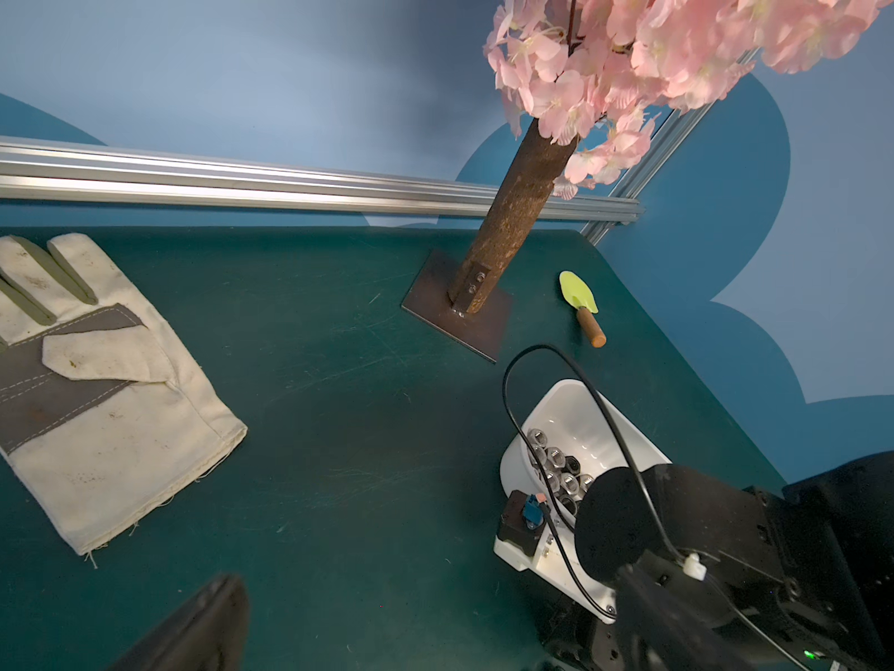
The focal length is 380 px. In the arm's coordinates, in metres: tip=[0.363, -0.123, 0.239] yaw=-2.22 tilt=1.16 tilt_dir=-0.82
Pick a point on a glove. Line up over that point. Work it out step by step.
Glove: pixel (73, 373)
Spot straight below the gripper: (309, 634)
Offset right in the picture ≈ -0.205 m
Offset up in the picture ≈ 0.147 m
Picture right, in the arm's axes = (cos(yaw), sin(yaw)) = (cos(-2.22), sin(-2.22)) = (-0.605, -0.797)
Picture up, in the arm's axes = (-sin(yaw), cos(yaw)) = (0.797, -0.605)
Move = offset right × picture right + offset up × picture up = -0.205 × (-0.605, -0.797) + 0.147 × (0.797, -0.605) = (0.241, 0.074) m
New position = tip + move = (0.363, -0.123) + (0.241, 0.074) = (0.604, -0.049) m
Distance to move = √(0.241² + 0.074²) = 0.252 m
Lined up already (within 0.02 m)? 0.252 ≥ 0.02, so no
